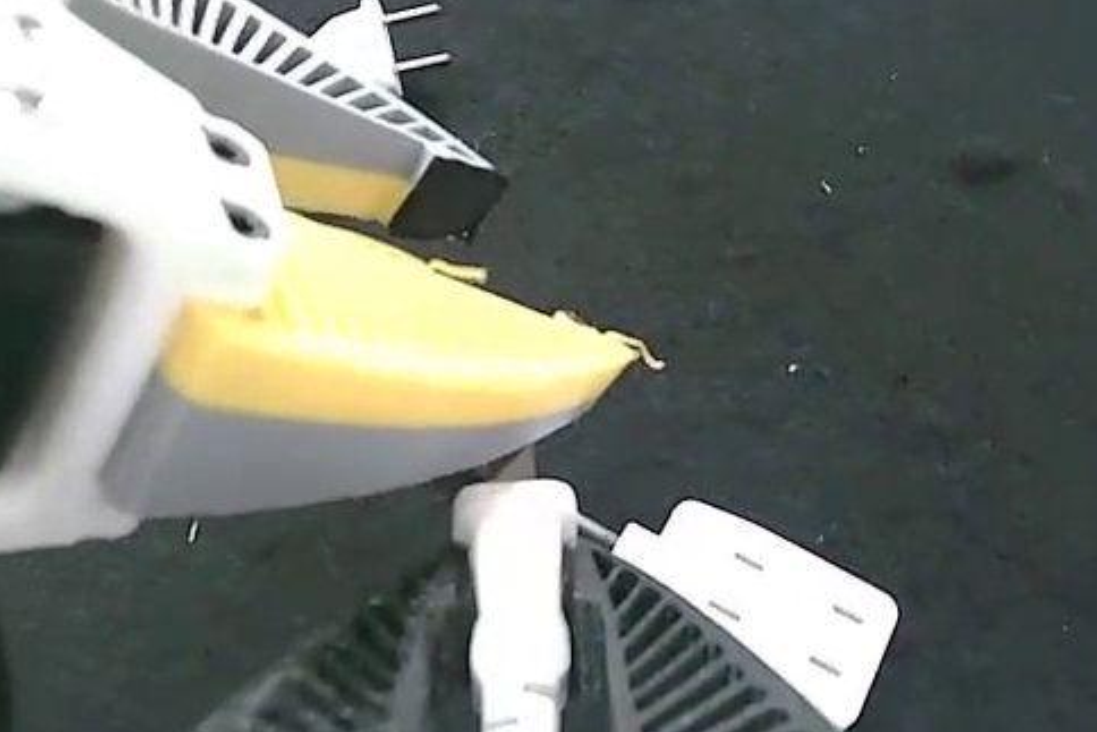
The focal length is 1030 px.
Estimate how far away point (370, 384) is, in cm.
9.5
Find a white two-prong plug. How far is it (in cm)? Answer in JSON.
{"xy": [359, 46], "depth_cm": 27.1}
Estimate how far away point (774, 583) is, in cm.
20.5
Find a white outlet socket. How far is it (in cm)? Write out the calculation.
Location: (760, 603)
Edge pixels: (671, 512), (876, 672)
Size in the image = √((876 − 671)² + (672 − 512)²) = 260 px
Physical size ≈ 5.0 cm
Distance from the camera = focal length × physical size ÷ size in the image = 1030 × 5.0 ÷ 260 = 19.8 cm
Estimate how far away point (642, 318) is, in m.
0.26
